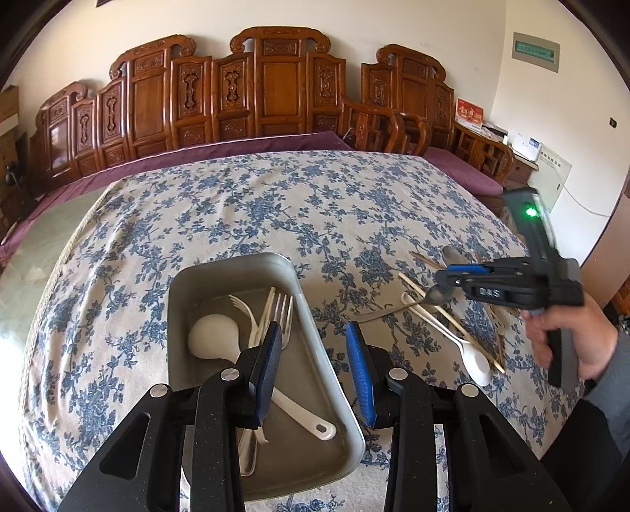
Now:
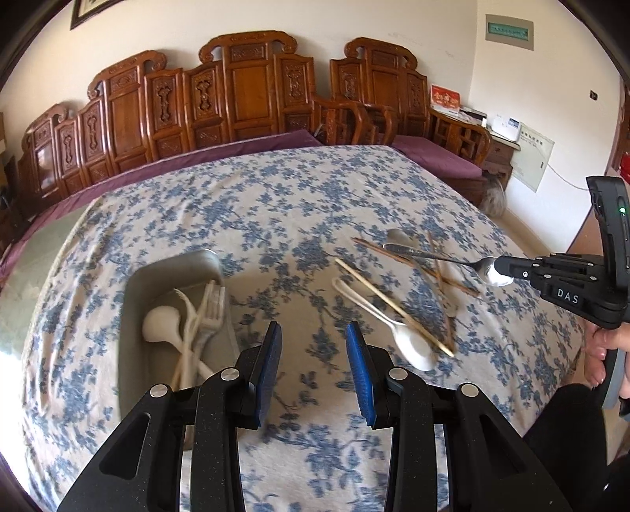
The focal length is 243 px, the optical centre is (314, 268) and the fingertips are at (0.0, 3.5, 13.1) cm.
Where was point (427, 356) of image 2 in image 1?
[487, 372]
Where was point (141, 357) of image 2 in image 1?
[188, 375]
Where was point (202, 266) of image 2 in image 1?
[263, 271]
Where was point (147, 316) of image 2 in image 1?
[195, 325]
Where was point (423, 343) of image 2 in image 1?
[485, 361]
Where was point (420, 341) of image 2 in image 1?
[483, 359]
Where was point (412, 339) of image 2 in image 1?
[476, 357]
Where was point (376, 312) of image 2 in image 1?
[444, 330]
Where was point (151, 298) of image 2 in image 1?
[193, 302]
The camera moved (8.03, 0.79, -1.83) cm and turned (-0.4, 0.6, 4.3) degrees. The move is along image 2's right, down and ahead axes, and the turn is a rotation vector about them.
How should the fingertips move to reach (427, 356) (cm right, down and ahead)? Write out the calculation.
Match in image 1: (487, 372)
Lens distortion: too large to triangulate
Estimated depth ≈ 22.0 cm
Right of the camera ≈ 11.7 cm
Down from the camera ≈ 9.1 cm
From the fingertips = (right, down, depth) − fingertips = (11.7, 9.1, 22.0) − (0.0, 3.5, 13.1) = (11.7, 5.6, 8.9) cm
Would the fingertips close on that exact spot? no
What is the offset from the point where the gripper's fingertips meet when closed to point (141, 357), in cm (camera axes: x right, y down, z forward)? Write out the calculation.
Match in image 1: (188, 375)
Lens distortion: too large to triangulate
Estimated depth ≈ 20.1 cm
Right of the camera ≈ -18.8 cm
Down from the camera ≈ 9.7 cm
From the fingertips = (right, down, depth) − fingertips = (-18.8, 9.7, 20.1) − (0.0, 3.5, 13.1) = (-18.8, 6.2, 7.0) cm
Would the fingertips close on that exact spot? no
